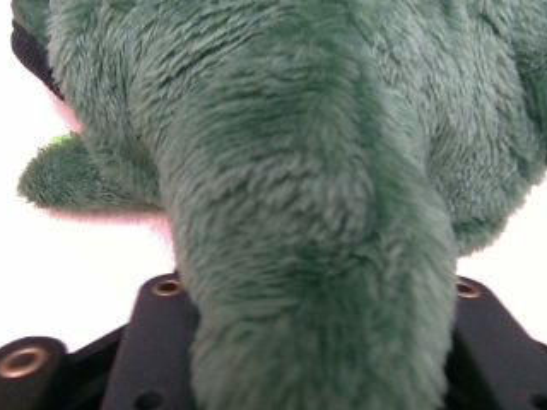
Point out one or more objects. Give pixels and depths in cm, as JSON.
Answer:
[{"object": "toy", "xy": [308, 257], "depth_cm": 6.6}]

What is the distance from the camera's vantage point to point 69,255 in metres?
0.111

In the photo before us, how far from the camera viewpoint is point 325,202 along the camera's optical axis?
0.067 m

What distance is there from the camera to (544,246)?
12.8cm

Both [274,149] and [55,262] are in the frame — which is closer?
[274,149]

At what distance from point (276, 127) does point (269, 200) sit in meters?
0.014

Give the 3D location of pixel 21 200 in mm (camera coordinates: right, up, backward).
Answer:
(-76, 1, -108)

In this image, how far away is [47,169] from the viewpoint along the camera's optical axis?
0.328 ft

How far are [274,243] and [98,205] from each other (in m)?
0.059

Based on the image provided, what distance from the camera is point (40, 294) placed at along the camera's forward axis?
106mm

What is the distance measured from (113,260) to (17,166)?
0.042 metres

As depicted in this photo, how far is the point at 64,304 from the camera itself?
0.328 ft

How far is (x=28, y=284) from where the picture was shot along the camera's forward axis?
0.107 meters

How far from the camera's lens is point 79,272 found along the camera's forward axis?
0.361 feet

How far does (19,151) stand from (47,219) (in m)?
0.031

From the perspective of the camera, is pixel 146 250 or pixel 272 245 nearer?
pixel 272 245

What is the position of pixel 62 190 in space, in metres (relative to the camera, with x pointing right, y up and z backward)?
(-0.058, 0.004, -0.099)

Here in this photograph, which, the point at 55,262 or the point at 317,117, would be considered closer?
the point at 317,117
